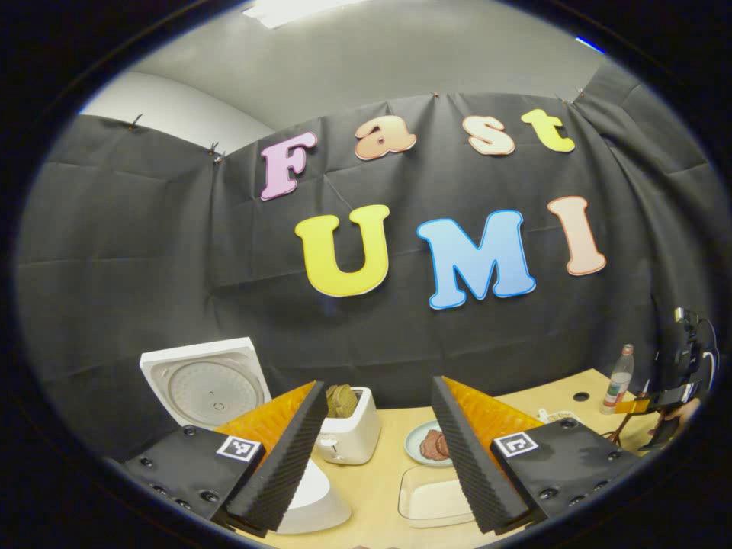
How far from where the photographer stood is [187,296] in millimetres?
839

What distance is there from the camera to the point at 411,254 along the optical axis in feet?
2.61

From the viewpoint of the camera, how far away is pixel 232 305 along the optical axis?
3.114ft

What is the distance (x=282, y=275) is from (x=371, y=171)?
22.21 inches

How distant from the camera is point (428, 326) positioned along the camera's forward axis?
771 millimetres

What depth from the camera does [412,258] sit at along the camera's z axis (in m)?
0.79

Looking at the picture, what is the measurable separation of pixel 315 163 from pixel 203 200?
629mm

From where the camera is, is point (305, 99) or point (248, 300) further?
point (305, 99)

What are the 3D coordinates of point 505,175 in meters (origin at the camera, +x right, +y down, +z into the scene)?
(0.494, -0.403, 0.697)

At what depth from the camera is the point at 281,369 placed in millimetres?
892

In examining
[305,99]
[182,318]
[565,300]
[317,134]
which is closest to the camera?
[565,300]

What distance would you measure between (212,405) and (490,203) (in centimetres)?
101.7

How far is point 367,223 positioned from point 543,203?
2.120ft

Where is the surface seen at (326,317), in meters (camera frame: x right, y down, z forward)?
(-0.142, 0.176, 0.858)

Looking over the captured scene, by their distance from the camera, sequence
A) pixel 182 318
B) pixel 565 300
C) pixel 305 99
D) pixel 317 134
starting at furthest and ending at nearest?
pixel 305 99 → pixel 317 134 → pixel 182 318 → pixel 565 300

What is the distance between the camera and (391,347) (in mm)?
802

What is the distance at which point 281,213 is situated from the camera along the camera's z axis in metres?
0.93

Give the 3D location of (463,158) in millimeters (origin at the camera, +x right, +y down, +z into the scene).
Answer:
(353, -484, 743)

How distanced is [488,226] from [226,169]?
130.2cm

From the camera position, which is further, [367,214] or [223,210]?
[223,210]

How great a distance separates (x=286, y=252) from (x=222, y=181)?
0.67 meters

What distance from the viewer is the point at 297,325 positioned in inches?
34.67

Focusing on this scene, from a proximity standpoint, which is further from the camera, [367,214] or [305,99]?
[305,99]
